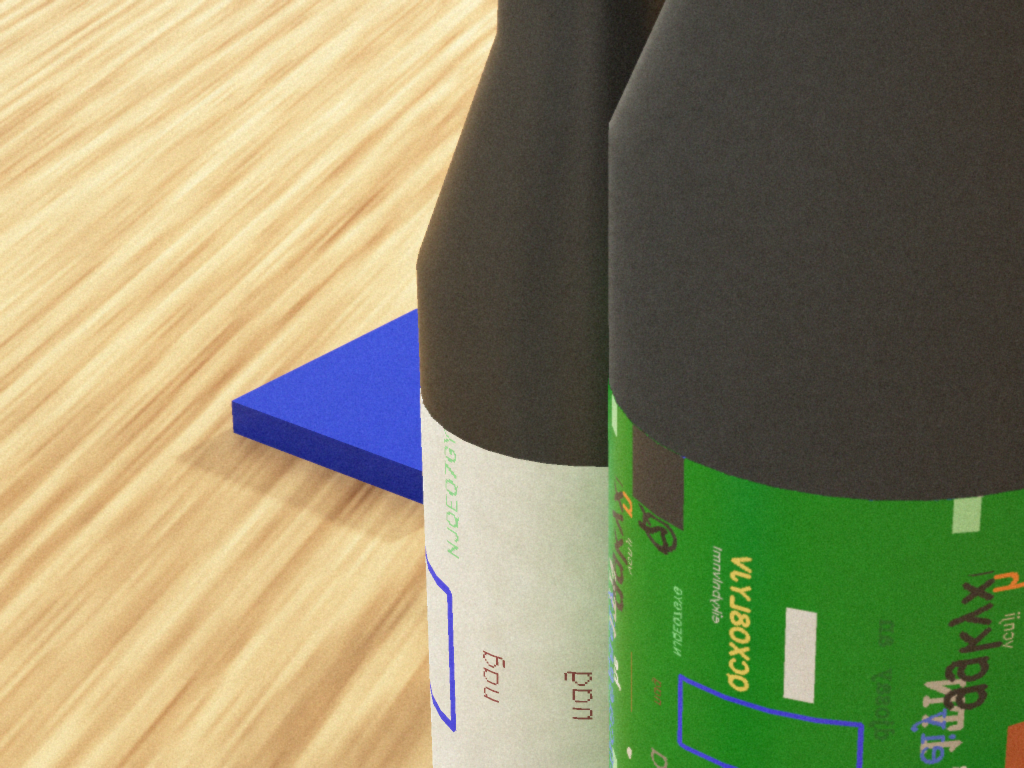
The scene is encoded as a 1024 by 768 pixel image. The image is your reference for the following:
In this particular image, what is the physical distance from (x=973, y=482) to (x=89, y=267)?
1.615ft

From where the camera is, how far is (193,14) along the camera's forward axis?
1022mm

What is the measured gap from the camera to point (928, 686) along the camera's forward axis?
0.37m

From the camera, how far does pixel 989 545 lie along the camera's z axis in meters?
0.36

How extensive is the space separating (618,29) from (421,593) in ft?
0.78

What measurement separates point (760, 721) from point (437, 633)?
112 millimetres

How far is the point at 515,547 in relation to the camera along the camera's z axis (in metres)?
0.45

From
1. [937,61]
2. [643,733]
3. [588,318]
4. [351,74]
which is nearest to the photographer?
[937,61]

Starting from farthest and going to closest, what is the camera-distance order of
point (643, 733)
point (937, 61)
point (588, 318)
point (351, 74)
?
1. point (351, 74)
2. point (588, 318)
3. point (643, 733)
4. point (937, 61)

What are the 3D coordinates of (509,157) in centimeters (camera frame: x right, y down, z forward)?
(0.0, -3.5, 43.5)

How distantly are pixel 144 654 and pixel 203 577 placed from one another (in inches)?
1.39

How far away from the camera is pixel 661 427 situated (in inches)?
14.59

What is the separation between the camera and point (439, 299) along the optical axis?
1.462ft

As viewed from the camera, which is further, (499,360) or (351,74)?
(351,74)

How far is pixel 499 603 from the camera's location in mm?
459

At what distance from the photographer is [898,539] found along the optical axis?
359 mm

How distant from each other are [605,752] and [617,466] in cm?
9.3

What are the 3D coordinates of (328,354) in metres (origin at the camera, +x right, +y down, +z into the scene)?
(-0.048, -0.008, 0.732)

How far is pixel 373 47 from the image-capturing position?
38.77 inches

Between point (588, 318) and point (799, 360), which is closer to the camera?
point (799, 360)

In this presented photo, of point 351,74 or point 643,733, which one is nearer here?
point 643,733

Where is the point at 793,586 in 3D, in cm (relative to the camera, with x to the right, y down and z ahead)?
(3.7, 2.7, 36.5)
